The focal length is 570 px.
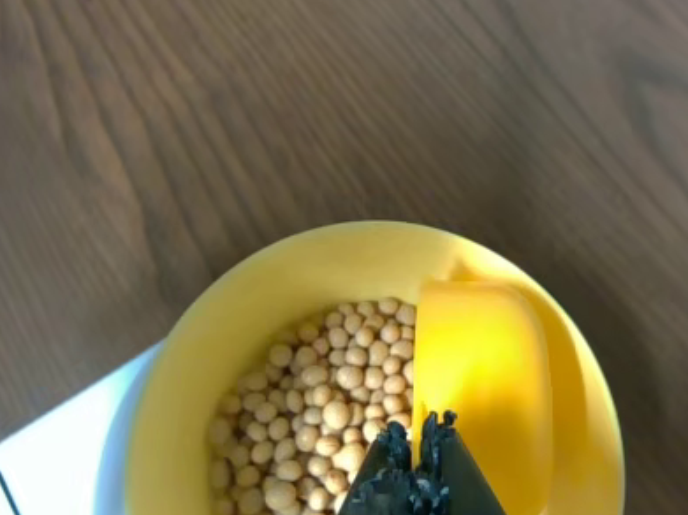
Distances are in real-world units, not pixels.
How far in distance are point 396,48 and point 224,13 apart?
0.303 ft

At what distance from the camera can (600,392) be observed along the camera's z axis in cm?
13.5

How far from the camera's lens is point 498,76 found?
0.923 feet

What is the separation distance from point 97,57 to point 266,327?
0.204 meters

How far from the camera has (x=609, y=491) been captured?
0.422ft

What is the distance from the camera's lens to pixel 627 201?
249 millimetres

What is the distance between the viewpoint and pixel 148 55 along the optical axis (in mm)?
299

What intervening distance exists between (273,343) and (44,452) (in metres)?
0.093

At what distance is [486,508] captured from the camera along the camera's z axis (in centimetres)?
6.6

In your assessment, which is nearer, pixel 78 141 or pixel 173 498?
pixel 173 498

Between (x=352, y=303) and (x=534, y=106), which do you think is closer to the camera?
(x=352, y=303)

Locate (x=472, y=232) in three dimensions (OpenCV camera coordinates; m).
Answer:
(0.057, -0.011, 0.248)

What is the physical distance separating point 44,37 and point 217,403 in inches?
9.31

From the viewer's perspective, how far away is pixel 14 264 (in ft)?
0.844

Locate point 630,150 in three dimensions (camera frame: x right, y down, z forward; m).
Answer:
(0.136, -0.051, 0.260)

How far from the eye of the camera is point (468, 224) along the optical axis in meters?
0.250

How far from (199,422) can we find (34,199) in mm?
161

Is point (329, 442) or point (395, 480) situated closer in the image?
point (395, 480)

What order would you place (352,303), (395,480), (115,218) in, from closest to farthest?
(395,480) < (352,303) < (115,218)

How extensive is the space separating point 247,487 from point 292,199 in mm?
134

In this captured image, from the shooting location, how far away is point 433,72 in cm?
28.5

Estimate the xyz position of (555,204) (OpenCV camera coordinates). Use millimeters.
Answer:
(96, -24, 251)

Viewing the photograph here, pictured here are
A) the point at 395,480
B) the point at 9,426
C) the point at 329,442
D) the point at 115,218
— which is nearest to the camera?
the point at 395,480
